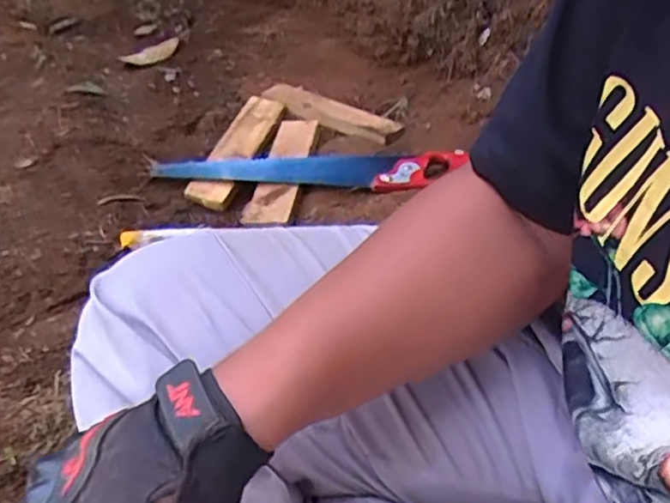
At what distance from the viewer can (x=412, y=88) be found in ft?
3.611

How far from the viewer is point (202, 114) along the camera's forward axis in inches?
43.46

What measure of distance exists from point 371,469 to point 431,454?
4.0 centimetres

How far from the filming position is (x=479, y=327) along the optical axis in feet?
1.281

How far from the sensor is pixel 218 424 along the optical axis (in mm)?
301

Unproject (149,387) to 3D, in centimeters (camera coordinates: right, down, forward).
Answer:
(-11.7, 8.6, 41.8)

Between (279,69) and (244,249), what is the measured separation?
29.03 inches

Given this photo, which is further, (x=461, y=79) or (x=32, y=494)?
(x=461, y=79)

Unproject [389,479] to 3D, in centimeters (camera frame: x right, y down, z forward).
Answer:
(3.5, 14.7, 42.9)

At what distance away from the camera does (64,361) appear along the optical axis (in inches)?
27.38

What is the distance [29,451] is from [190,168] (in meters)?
0.486

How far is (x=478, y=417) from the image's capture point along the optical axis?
1.428 ft

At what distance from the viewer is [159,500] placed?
291mm

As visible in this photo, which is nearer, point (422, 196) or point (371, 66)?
point (422, 196)

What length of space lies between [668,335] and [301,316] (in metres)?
0.175

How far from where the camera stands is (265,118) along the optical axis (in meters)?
1.043

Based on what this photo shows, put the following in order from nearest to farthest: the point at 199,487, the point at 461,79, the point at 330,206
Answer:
1. the point at 199,487
2. the point at 330,206
3. the point at 461,79

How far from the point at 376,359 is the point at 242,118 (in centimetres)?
74.4

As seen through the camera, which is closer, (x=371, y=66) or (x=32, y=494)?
(x=32, y=494)

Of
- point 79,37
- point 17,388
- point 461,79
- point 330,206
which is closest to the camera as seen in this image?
point 17,388

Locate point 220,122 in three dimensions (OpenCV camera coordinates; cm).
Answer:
(-18.9, -21.2, 108.9)

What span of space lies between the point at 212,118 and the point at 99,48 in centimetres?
35.4

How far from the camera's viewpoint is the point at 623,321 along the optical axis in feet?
1.027
